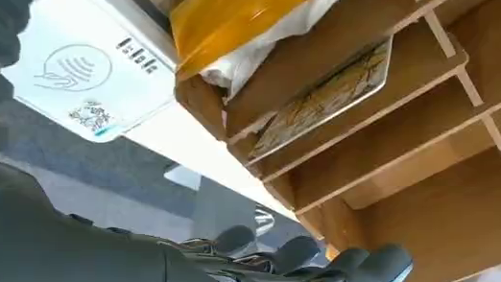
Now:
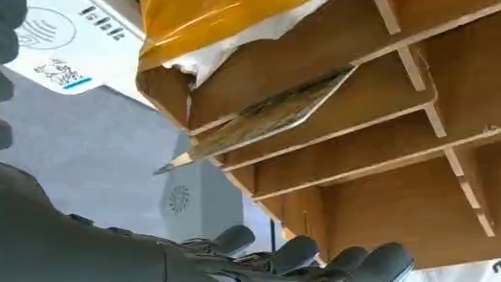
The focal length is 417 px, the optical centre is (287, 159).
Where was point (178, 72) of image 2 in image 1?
[213, 86]
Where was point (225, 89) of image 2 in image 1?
[257, 95]
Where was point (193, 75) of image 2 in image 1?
[227, 87]
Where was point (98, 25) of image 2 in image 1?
[133, 58]
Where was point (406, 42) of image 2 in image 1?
[432, 5]
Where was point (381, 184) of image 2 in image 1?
[419, 196]
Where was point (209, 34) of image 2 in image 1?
[243, 33]
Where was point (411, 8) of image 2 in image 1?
out of view
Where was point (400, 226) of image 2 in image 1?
[448, 233]
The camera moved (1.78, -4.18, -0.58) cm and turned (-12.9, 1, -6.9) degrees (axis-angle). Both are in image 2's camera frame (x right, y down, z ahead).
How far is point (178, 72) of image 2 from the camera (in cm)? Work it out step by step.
Same point in image 1: (213, 86)
Lens distortion: small
With the camera's turn undone = (213, 86) rotated by (12.9, -1, 6.9) degrees = (216, -27)
Shift in y = -27 − 72 = -99 px
Pixels from centre = -27 − 159 = -186 px
Depth = (focal length × move down − pixels from centre × move ahead) ÷ shift = (417 × (-4.18) − (-186) × (-0.58)) ÷ (-99) = (-1743.06 − 107.88) ÷ (-99) = -1850.94 ÷ (-99) = 18.7 cm
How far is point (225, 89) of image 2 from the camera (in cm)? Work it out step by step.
Same point in image 1: (257, 95)
Lens distortion: small
With the camera's turn undone = (257, 95) rotated by (12.9, -1, 6.9) degrees = (262, -10)
Shift in y = -10 − 89 = -99 px
Pixels from centre = -10 − 159 = -169 px
Depth = (focal length × move down − pixels from centre × move ahead) ÷ shift = (417 × (-4.18) − (-169) × (-0.58)) ÷ (-99) = (-1743.06 − 98.02) ÷ (-99) = -1841.08 ÷ (-99) = 18.6 cm
